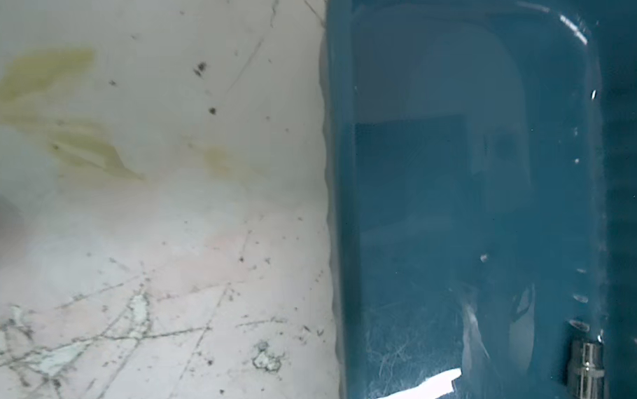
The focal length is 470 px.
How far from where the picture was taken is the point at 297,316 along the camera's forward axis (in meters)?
0.191

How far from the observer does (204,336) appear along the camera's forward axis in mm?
185

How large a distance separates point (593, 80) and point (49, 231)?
0.753ft

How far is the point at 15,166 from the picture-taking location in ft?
0.561

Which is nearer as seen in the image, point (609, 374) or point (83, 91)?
point (83, 91)

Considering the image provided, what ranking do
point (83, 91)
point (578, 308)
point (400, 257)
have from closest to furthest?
point (83, 91), point (400, 257), point (578, 308)

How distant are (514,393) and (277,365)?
0.371ft

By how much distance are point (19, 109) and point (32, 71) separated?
0.038 feet

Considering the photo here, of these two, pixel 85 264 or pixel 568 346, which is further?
pixel 568 346

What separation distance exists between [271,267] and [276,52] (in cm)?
7.5

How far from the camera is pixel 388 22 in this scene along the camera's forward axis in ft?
0.622

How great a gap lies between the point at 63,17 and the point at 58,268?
2.89 inches

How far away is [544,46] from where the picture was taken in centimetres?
20.5

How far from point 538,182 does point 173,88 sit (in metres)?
0.157

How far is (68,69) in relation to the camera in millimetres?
172

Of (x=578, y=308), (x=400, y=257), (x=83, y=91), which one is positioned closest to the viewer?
(x=83, y=91)

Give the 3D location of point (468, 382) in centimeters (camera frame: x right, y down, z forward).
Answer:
(6.9, 7.9, 20.6)

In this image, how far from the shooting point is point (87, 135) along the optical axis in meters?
0.174

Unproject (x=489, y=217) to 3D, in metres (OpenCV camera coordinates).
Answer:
(0.078, 0.008, 0.205)

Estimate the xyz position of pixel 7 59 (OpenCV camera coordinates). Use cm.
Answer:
(-8.8, -3.9, 16.9)

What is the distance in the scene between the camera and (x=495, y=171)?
0.204 m

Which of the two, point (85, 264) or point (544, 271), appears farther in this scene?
point (544, 271)

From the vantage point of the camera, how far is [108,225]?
0.177 m
